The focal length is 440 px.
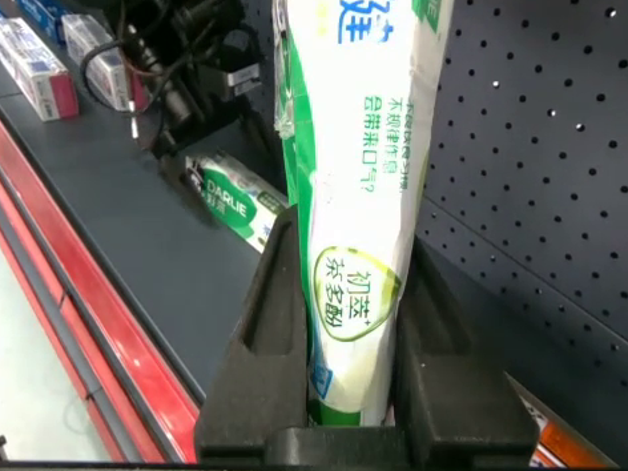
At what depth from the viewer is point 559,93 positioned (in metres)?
0.323

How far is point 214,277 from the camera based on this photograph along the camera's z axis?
387 millimetres

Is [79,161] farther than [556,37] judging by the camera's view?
Yes

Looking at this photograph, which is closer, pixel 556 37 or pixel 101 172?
pixel 556 37

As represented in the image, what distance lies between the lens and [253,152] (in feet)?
1.647

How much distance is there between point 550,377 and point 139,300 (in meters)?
0.357

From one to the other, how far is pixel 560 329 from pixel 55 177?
509 mm

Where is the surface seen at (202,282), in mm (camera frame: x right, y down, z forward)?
(-98, 42, 382)

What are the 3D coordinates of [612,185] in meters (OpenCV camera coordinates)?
(0.219, -0.037, 0.321)

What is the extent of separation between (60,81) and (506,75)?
0.452m

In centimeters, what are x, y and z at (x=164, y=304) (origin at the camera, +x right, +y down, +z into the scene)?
(-12.6, 5.8, 36.4)

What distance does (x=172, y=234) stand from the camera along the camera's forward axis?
1.348ft

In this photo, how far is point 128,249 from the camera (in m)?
0.394

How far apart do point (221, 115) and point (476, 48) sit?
0.230 m

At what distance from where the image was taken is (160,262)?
389 mm

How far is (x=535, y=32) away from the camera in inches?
12.47

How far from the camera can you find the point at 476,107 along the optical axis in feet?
1.218

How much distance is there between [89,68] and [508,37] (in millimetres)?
476

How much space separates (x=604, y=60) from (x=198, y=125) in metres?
0.320

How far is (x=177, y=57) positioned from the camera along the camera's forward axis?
38.2cm
